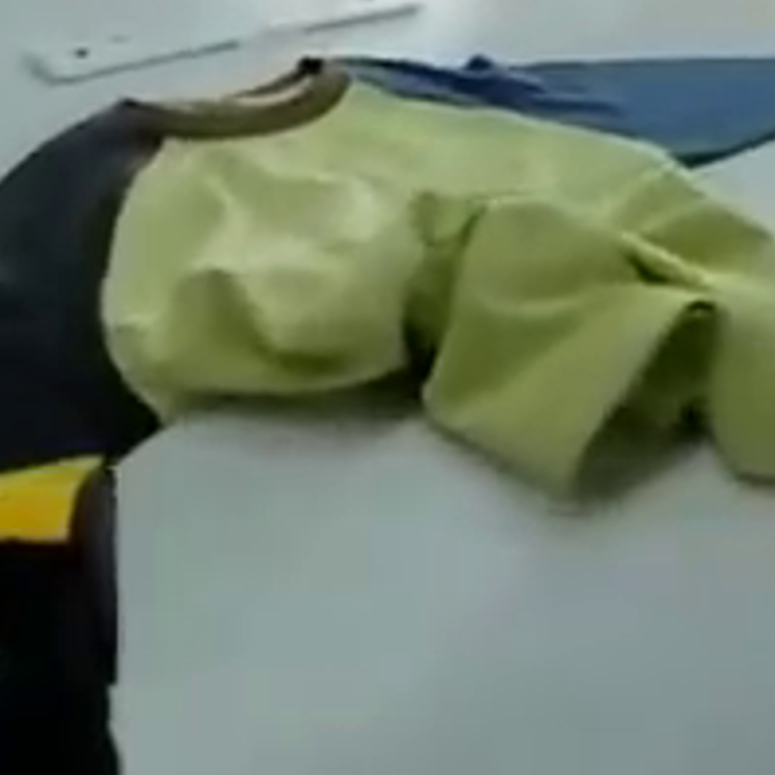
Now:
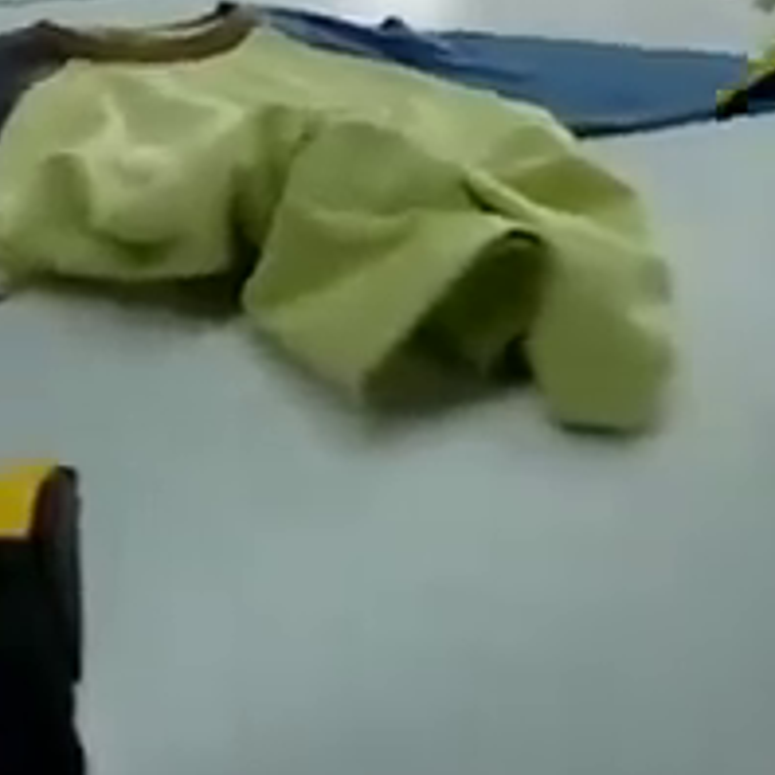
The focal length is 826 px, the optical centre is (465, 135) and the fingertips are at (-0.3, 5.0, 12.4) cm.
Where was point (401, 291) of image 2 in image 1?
[591, 377]
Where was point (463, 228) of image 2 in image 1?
[646, 307]
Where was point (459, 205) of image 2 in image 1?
[628, 278]
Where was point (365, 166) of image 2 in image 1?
[535, 250]
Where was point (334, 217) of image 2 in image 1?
[512, 307]
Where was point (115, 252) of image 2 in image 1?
[291, 368]
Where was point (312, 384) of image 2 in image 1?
[512, 479]
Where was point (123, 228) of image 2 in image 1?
[300, 346]
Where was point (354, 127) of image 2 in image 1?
[517, 211]
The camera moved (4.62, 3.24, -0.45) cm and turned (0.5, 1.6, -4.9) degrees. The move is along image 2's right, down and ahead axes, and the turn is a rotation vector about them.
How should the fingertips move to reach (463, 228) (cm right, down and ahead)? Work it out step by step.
Same point in image 1: (646, 307)
Lens distortion: small
Corrected for the turn = (646, 307) rotated by (-0.5, -1.6, 4.9) degrees = (607, 327)
Shift in x = 607 - 463 = 144 px
Pixels from centre = 607 - 465 = 142 px
Depth = (focal length * move right - pixels from centre * move ahead) / shift = (826 * 4.62 - 142 * (-0.45)) / 144 = (3816.12 - (-63.9)) / 144 = 3880.02 / 144 = 26.9 cm
Right of the camera = (x - centre x) * depth / focal length = (463 - 465) * 26.9 / 826 = -0.1 cm
Down from the camera = (y - centre y) * depth / focal length = (228 - 135) * 26.9 / 826 = 3.0 cm
Offset = (right, down, depth) - fingertips = (-0.1, 3.0, 26.9) - (-0.3, 5.0, 12.4) = (0.2, -2.0, 14.5) cm
If I closed now, would that point be between the fingertips? no
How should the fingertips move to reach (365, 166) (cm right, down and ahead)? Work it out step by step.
Same point in image 1: (535, 250)
Lens distortion: small
Corrected for the turn = (535, 250) rotated by (-0.5, -1.6, 4.9) degrees = (502, 262)
Shift in x = 502 - 365 = 137 px
Pixels from centre = 502 - 465 = 37 px
Depth = (focal length * move right - pixels from centre * move ahead) / shift = (826 * 4.62 - 37 * (-0.45)) / 137 = (3816.12 - (-16.65)) / 137 = 3832.77 / 137 = 28.0 cm
Right of the camera = (x - centre x) * depth / focal length = (365 - 465) * 28.0 / 826 = -3.4 cm
Down from the camera = (y - centre y) * depth / focal length = (166 - 135) * 28.0 / 826 = 1.1 cm
Offset = (right, down, depth) - fingertips = (-3.4, 1.1, 28.0) - (-0.3, 5.0, 12.4) = (-3.1, -3.9, 15.6) cm
If I closed now, would that point be between the fingertips? no
